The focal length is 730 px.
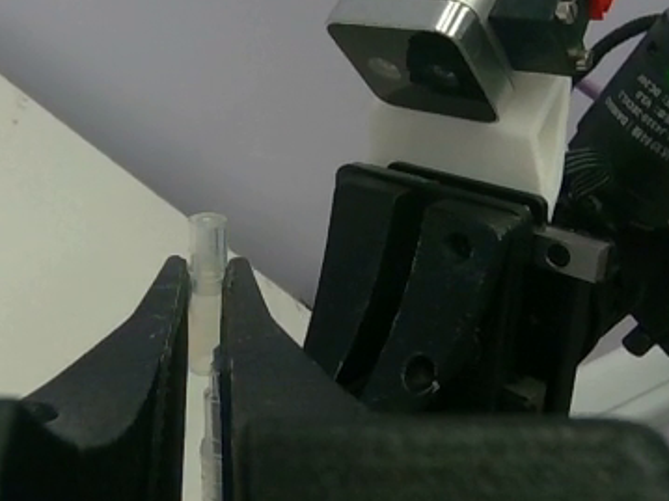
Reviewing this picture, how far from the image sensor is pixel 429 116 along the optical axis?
0.685 ft

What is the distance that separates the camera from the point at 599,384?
50.0 cm

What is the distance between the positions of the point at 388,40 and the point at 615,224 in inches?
4.51

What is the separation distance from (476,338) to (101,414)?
0.441 feet

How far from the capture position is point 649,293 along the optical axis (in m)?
0.297

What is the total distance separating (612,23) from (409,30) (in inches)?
20.03

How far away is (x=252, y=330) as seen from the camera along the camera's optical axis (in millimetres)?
107

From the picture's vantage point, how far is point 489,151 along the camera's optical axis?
201mm

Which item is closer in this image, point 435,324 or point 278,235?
point 435,324

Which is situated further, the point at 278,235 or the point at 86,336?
the point at 278,235

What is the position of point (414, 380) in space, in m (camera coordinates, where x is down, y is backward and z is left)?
(0.033, -0.192, -0.020)

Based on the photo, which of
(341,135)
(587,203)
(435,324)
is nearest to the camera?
(435,324)

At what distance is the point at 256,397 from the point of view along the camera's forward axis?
8.0 cm

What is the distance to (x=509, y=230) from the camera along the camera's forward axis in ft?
0.601

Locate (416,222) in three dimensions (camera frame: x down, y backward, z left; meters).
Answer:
(-0.008, -0.204, -0.022)

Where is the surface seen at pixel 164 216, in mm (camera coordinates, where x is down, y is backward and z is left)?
(-34, -733, 174)

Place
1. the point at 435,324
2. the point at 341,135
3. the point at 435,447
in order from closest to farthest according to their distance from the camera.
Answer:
the point at 435,447 → the point at 435,324 → the point at 341,135

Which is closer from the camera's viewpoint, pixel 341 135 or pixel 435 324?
pixel 435 324

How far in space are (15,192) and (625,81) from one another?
54.6 centimetres

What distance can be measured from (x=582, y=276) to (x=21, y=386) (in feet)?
1.416

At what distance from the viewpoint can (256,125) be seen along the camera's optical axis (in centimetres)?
74.2

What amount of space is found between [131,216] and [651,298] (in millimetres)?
519

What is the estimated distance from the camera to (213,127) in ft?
2.483
